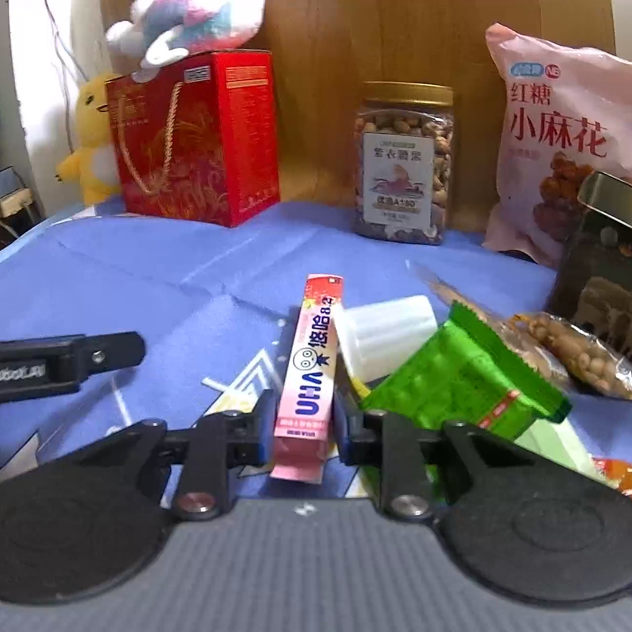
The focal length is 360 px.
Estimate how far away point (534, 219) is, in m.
0.275
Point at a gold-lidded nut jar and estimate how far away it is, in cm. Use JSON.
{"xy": [405, 124], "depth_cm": 27.7}
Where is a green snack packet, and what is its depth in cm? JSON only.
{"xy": [464, 376], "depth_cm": 12.6}
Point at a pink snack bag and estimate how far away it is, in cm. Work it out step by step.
Position in the image: (307, 391)
Edge pixels: (286, 376), (333, 380)
Apparent size = sqrt((333 - 286)^2 + (380 - 376)^2) = 47 px
True size ≈ 1.9 cm
Distance from the camera = focal length * true size / apparent size = 360 * 1.9 / 47 = 14.6 cm
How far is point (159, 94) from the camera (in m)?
0.331
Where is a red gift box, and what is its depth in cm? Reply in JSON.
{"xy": [194, 134], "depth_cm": 34.4}
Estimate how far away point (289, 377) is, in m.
0.145
